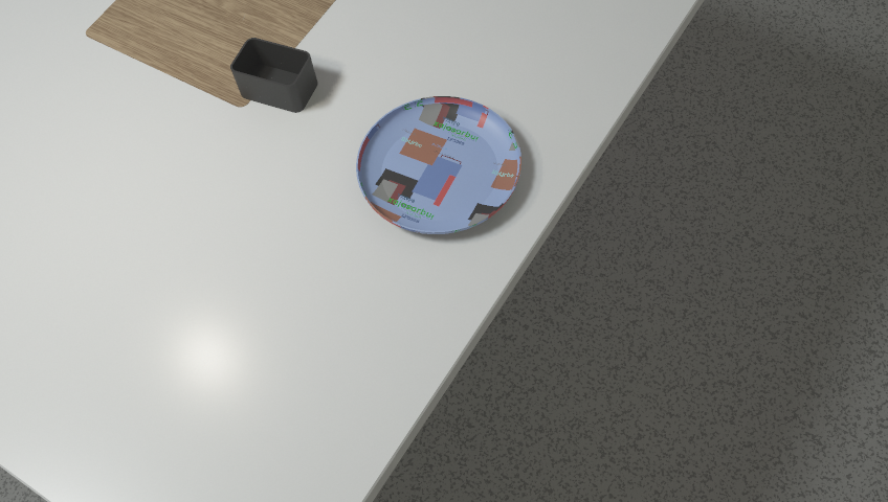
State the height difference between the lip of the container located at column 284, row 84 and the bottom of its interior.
48mm

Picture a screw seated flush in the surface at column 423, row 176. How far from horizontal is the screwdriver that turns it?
90 degrees

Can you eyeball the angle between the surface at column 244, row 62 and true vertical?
0 degrees

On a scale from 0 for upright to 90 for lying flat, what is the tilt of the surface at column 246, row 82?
0 degrees

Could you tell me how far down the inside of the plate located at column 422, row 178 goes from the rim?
19mm

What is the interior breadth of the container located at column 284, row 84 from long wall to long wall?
53mm

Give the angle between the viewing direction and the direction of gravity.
30 degrees

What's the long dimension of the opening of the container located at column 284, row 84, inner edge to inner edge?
84mm

